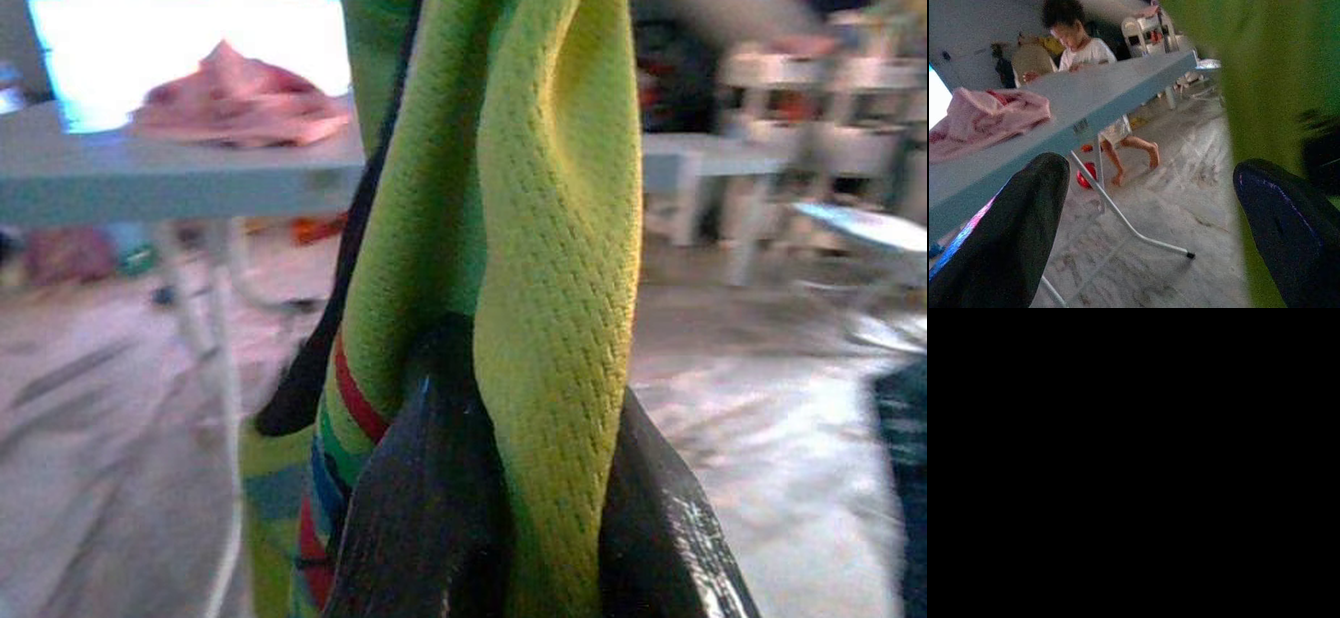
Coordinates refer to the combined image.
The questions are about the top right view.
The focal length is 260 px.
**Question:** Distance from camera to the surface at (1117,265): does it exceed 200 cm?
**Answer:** No

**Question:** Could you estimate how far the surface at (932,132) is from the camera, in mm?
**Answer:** I'd estimate 478 mm.

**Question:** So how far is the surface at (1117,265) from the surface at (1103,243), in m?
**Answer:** Roughly 0.150 m.

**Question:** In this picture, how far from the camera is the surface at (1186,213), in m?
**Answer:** I'd estimate 1.140 m.

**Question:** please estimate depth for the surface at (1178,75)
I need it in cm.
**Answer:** 57.8 cm.

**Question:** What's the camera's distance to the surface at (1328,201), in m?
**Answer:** Around 0.065 m.

